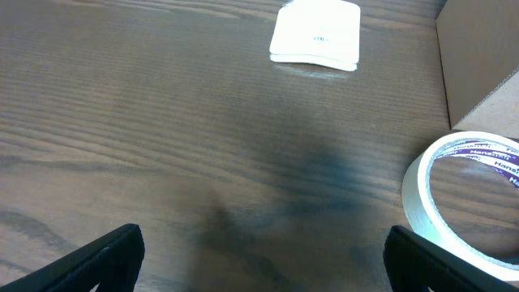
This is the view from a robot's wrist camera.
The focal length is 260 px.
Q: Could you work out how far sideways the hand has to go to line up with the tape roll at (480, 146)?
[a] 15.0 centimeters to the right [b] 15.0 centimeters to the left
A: a
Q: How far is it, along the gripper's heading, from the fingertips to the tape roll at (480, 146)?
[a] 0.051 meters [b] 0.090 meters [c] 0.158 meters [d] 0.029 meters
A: b
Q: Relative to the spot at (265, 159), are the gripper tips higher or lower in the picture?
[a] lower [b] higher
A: a
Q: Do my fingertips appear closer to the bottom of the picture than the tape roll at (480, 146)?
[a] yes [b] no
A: a
